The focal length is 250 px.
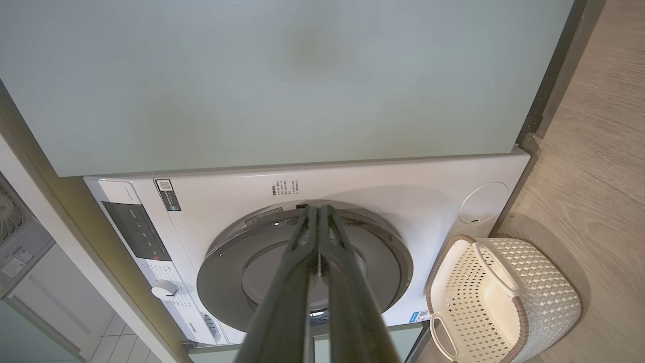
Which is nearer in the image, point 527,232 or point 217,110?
point 217,110

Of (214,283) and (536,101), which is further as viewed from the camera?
(214,283)

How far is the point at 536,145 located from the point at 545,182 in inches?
2.91

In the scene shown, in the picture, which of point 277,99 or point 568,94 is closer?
point 277,99

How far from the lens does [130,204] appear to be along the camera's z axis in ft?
1.338

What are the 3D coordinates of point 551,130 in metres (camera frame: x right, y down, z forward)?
(0.435, -0.094, 0.439)

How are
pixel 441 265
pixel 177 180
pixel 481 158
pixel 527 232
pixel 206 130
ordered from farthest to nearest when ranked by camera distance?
pixel 441 265, pixel 527 232, pixel 481 158, pixel 177 180, pixel 206 130

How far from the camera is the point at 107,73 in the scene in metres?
0.293

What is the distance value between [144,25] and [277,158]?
0.747 feet

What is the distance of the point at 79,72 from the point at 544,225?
783 millimetres

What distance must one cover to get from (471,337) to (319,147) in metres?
0.585

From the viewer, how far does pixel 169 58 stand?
0.294 metres

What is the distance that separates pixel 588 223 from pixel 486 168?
17.8cm

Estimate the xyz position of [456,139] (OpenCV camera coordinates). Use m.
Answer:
(0.230, -0.069, 0.408)

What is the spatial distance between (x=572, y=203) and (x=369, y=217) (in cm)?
35.4

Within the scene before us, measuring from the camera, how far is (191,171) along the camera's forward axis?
15.27 inches

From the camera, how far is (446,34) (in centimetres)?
31.9

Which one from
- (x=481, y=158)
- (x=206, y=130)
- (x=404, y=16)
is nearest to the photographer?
(x=404, y=16)

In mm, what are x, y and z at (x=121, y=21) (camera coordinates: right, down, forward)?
(-226, -182, 267)

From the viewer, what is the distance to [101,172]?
0.361 m

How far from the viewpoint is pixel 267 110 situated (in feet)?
1.129

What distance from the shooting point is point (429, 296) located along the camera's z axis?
0.632 metres

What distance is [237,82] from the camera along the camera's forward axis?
32.0 centimetres
